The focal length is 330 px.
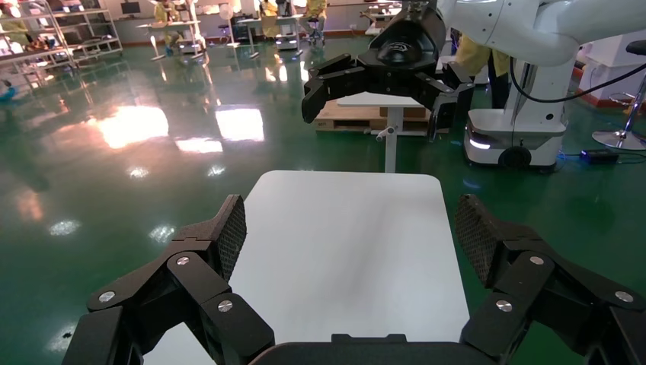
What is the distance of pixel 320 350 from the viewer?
71 millimetres

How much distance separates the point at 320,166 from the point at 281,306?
1.84 meters

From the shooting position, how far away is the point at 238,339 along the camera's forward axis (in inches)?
3.05

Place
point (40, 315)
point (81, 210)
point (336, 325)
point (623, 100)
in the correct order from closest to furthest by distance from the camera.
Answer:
point (336, 325) < point (40, 315) < point (81, 210) < point (623, 100)

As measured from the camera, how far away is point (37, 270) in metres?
1.68

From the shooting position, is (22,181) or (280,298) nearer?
(280,298)

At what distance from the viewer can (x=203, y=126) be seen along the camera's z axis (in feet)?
9.98

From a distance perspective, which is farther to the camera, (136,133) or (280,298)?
(136,133)

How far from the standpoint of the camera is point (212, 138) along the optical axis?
2855mm

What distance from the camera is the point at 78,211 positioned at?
2062 mm

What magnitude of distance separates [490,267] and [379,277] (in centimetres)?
60.9

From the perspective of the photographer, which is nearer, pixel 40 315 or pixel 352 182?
pixel 352 182

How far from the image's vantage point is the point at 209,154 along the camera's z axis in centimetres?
263.0

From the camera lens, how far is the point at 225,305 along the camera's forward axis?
0.09m

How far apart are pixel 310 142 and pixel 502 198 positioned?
4.941ft

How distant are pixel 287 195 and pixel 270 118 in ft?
7.79

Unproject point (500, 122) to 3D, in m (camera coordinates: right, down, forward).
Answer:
(1.116, -0.408, 2.079)

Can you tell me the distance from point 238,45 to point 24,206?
4286 millimetres

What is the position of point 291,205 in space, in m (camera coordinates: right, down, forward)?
(-0.087, 0.052, 0.896)

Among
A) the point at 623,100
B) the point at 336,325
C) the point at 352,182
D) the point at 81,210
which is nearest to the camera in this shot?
the point at 336,325

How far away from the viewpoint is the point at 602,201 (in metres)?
1.84

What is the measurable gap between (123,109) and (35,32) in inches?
106.30

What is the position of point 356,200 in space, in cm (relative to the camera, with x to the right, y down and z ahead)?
(9.3, 3.9, 93.1)
